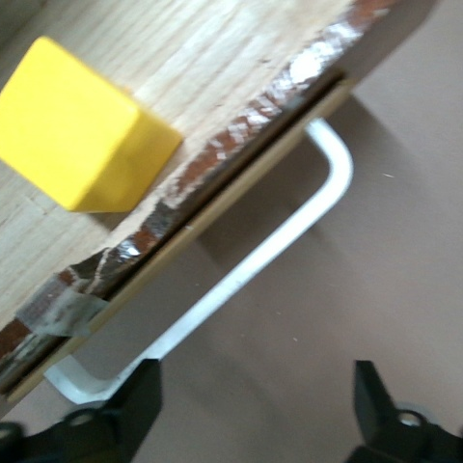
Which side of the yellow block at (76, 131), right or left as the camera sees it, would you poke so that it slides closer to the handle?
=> left
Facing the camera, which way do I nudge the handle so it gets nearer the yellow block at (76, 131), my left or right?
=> right
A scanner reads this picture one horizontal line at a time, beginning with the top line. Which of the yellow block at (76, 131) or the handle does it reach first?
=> the yellow block
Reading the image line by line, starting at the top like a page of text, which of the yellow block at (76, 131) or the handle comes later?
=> the handle
